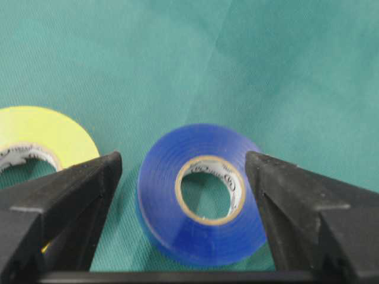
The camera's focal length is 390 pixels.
depth reading for the blue tape at <201, 198> (centimetres)	21
spatial distance the spot at <26, 40> to the spot at <216, 37> (centimetres)	12
camera-to-yellow tape at <35, 139> distance (centimetres)	19
range to the spot at <318, 239> (centimetres)	9
